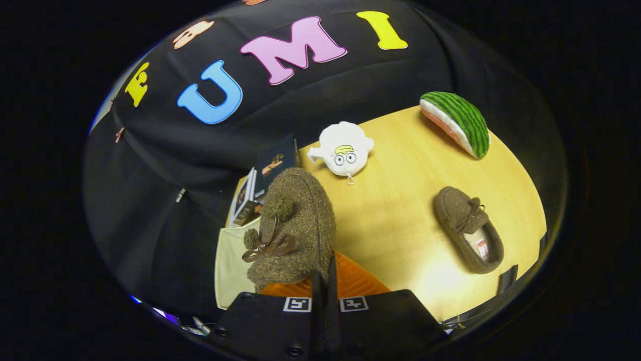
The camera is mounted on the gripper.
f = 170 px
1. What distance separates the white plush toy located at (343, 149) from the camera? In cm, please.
45.0 cm, roughly.
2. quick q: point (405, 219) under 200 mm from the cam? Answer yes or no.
no
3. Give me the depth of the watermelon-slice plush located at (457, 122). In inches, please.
11.6 in or so.
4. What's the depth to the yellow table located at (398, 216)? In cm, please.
Depth: 35.2 cm.
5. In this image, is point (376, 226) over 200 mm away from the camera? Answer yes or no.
yes
